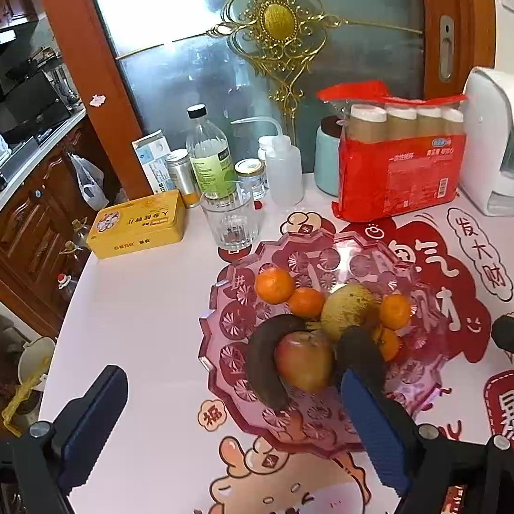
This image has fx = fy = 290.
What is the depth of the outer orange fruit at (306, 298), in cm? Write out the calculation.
Real span: about 3.8 cm
Edge pixels: (300, 317), (310, 288)
Span in pixels = sqrt((310 - 300)^2 + (317 - 288)^2) = 31 px
Distance from the camera = focal length * real span / span in pixels = 290 * 3.8 / 31 = 35.5 cm
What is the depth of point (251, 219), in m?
0.450
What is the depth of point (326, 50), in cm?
37.9
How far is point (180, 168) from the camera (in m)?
0.499
